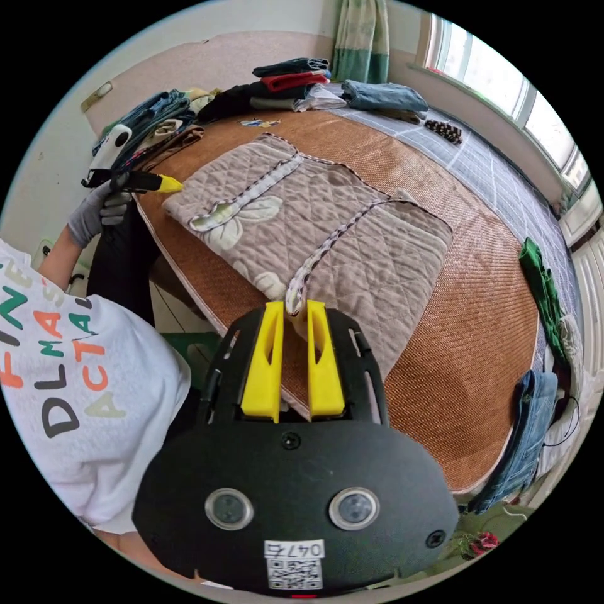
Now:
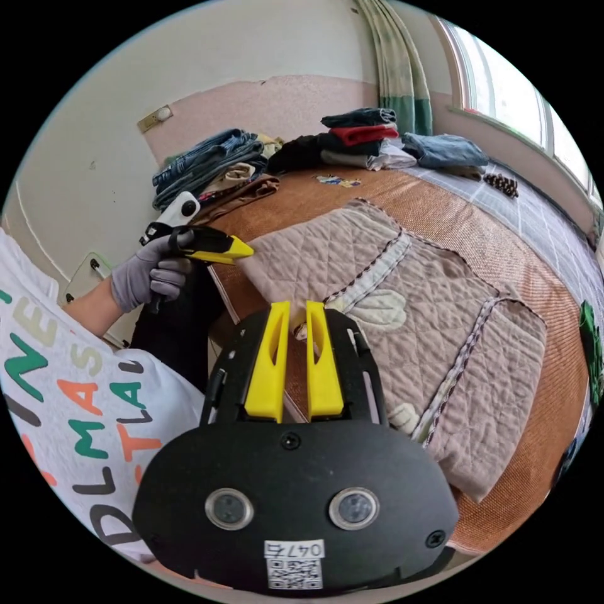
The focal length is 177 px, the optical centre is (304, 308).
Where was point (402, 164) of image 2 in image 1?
[330, 105]
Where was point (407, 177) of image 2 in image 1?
[329, 116]
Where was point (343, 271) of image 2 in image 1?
[235, 187]
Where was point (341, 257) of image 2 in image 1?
[237, 179]
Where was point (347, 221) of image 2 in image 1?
[248, 152]
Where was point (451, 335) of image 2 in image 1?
[323, 225]
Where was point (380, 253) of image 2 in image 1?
[270, 171]
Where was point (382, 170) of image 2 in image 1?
[308, 111]
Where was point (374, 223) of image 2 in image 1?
[273, 150]
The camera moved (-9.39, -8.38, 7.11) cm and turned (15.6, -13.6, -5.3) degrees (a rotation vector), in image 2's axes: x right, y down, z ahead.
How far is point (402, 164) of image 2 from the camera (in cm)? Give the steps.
Same point in image 1: (330, 105)
Lens distortion: too large to triangulate
Depth by eye ≈ 48.5 cm
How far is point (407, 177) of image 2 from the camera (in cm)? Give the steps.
Same point in image 1: (329, 116)
Lens distortion: too large to triangulate
Depth by eye ≈ 44.2 cm
